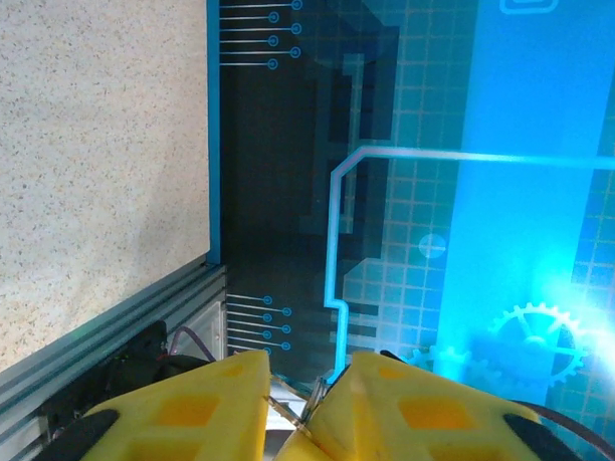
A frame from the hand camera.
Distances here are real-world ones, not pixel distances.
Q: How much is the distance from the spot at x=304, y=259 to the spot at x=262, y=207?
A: About 12.3 cm apart.
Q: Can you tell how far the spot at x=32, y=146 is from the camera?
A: That's 33.6 cm.
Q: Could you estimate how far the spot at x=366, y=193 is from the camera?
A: Roughly 66.8 cm from the viewpoint.
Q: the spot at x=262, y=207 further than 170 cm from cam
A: No
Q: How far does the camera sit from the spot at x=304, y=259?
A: The depth is 71.8 cm.
